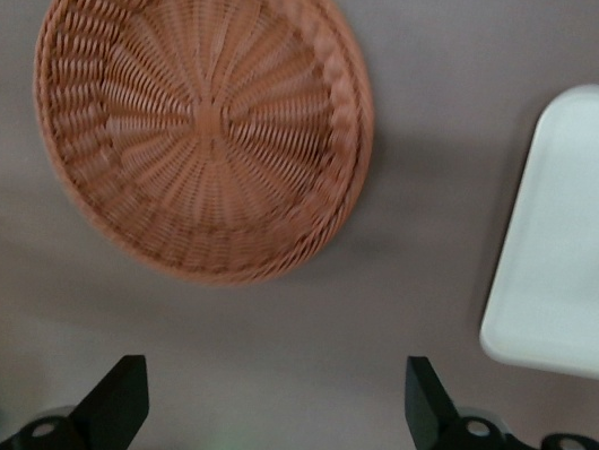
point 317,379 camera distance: 50.4 cm.
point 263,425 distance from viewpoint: 54.6 cm.
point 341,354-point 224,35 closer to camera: Point 224,35.
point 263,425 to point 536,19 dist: 51.5 cm.
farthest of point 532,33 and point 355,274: Point 355,274.
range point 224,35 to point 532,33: 25.1 cm.
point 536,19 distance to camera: 33.4 cm.
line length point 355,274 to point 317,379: 14.5 cm.
